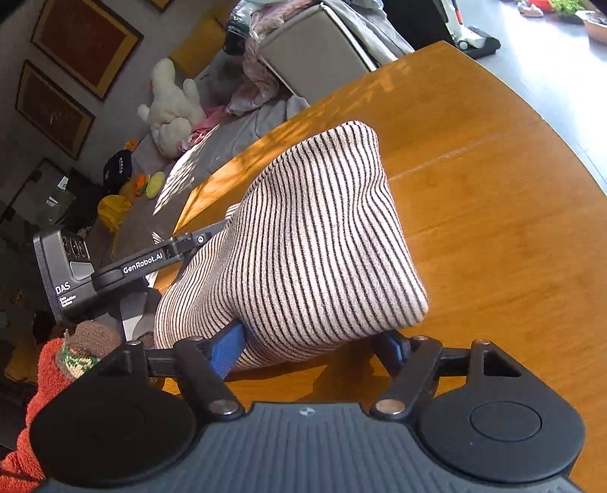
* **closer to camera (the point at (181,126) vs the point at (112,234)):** the point at (181,126)
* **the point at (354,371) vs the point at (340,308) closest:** the point at (340,308)
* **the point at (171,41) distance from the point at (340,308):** 1.941 m
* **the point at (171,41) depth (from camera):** 1.222 m
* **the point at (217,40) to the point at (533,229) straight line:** 1.702 m
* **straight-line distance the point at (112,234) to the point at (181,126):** 1.127 m
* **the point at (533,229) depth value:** 0.132 m
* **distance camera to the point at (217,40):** 1.174 m
